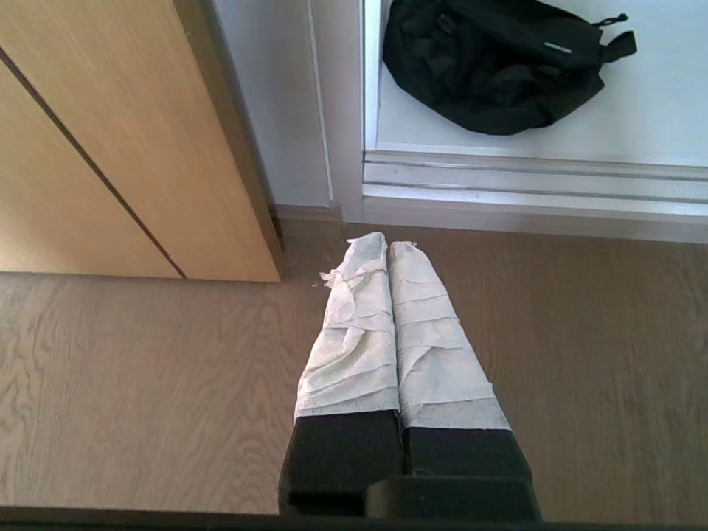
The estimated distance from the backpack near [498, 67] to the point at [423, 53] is 12.1 centimeters.
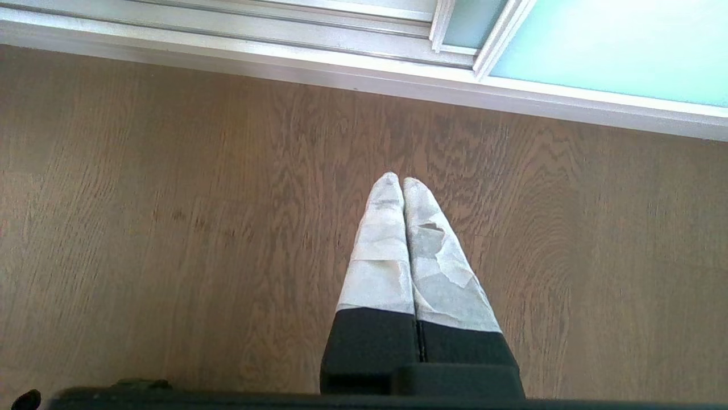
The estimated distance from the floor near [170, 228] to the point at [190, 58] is 29.6 centimeters.
